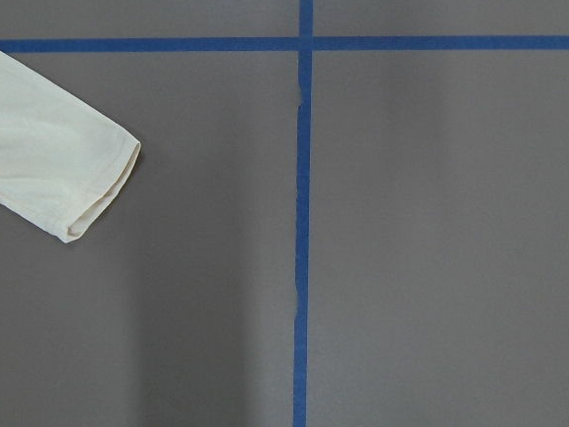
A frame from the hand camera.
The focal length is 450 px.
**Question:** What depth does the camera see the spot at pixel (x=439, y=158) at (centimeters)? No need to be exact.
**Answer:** The depth is 33 cm.

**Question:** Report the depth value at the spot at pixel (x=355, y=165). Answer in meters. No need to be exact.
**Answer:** Roughly 0.34 m.

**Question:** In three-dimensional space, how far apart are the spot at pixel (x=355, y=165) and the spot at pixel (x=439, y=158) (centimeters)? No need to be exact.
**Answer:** Approximately 6 cm.

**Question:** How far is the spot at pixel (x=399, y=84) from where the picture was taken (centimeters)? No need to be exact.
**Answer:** It's 33 cm away.

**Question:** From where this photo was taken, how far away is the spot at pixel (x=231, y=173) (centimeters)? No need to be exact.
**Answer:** It's 34 cm away.

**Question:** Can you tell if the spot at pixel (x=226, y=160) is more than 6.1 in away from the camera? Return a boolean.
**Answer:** True

